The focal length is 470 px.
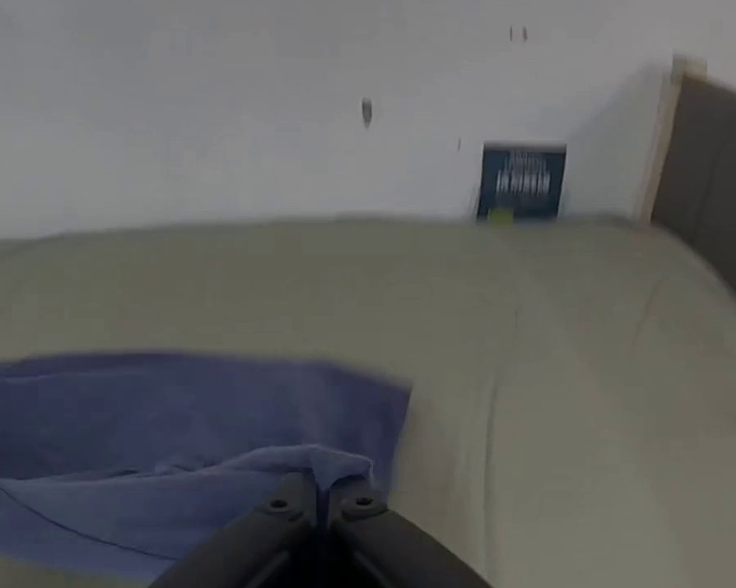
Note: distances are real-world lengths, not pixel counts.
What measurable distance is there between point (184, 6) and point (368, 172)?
0.46 metres

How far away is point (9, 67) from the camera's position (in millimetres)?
673

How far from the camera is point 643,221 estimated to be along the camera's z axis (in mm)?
772

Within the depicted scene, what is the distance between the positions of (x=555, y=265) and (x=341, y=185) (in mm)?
440

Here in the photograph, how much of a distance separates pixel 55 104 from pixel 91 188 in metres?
0.20

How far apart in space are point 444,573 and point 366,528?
0.79 inches

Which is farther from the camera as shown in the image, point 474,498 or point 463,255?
point 463,255

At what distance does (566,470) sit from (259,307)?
393 millimetres

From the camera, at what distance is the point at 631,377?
453 millimetres

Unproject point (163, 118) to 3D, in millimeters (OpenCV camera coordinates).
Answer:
(-381, -332, 781)

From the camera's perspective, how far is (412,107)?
0.81 m

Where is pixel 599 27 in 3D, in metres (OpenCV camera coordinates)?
(0.449, -0.495, 0.726)

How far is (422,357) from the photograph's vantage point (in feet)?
1.62

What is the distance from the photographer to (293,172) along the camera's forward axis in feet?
2.85

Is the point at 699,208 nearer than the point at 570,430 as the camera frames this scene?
No

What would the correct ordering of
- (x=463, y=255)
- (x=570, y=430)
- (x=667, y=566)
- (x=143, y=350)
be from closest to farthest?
(x=667, y=566) → (x=570, y=430) → (x=143, y=350) → (x=463, y=255)

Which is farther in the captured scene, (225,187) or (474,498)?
(225,187)

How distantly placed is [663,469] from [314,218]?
623 millimetres

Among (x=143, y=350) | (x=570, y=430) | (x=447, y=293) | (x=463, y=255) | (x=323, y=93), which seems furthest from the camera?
(x=323, y=93)

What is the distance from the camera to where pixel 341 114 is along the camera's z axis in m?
0.81

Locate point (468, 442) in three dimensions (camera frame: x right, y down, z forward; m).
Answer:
(0.091, 0.133, 0.403)

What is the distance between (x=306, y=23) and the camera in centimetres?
71.0

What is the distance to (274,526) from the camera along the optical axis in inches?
3.27
